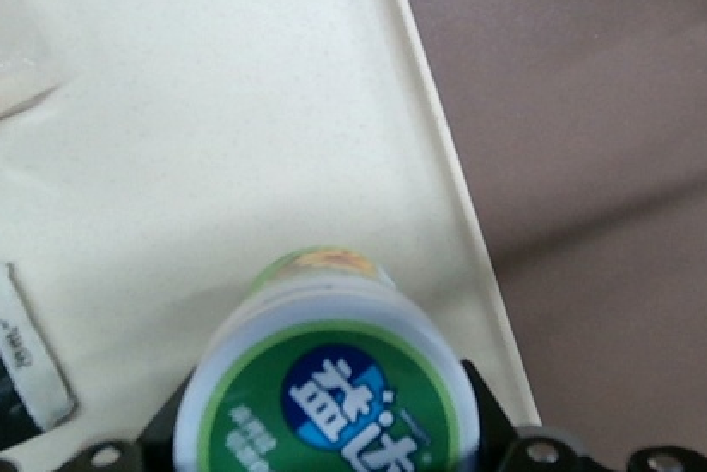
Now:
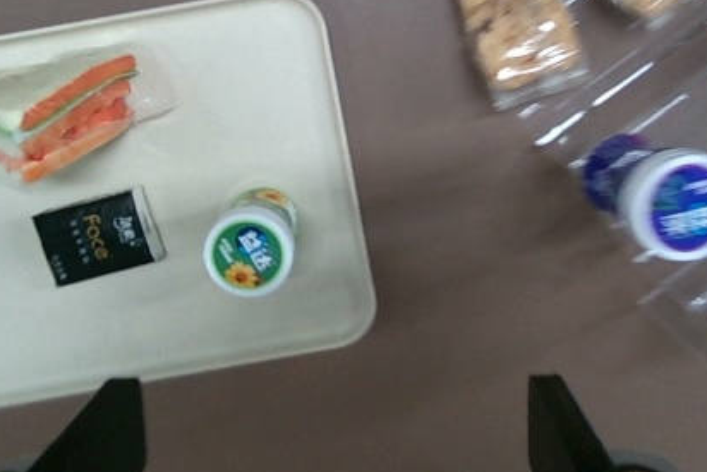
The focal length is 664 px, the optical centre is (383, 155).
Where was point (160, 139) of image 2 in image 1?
[38, 157]
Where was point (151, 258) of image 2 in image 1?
[34, 425]
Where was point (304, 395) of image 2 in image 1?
out of view
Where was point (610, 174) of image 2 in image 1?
out of view
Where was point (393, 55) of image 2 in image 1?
out of view
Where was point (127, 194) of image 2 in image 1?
out of view
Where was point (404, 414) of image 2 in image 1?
out of view
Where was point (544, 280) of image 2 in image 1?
out of view
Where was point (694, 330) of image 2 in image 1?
out of view
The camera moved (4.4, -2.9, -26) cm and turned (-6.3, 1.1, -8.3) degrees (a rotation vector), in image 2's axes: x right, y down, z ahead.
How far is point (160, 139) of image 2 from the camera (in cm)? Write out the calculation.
Same point in image 1: (38, 157)
Lens distortion: small
Corrected for the turn = (38, 157) rotated by (6.3, -1.1, 8.3) degrees = (27, 32)
Disparity in x = 27 − 160 = -133 px
Pixels from centre = 27 − 383 = -356 px
Depth = (focal length × move right − pixels from centre × move ahead) / disparity = (664 × 4.4 − (-356) × (-26)) / (-133) = (2921.6 − 9256) / (-133) = -6334.4 / (-133) = 47.6 cm
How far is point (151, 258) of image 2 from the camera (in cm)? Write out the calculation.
Same point in image 1: (34, 425)
Lens distortion: small
Corrected for the turn = (34, 425) rotated by (6.3, -1.1, 8.3) degrees = (0, 294)
Disparity in x = 0 − 151 = -151 px
Pixels from centre = 0 − 383 = -383 px
Depth = (focal length × move right − pixels from centre × move ahead) / disparity = (664 × 4.4 − (-383) × (-26)) / (-151) = (2921.6 − 9958) / (-151) = -7036.4 / (-151) = 46.6 cm
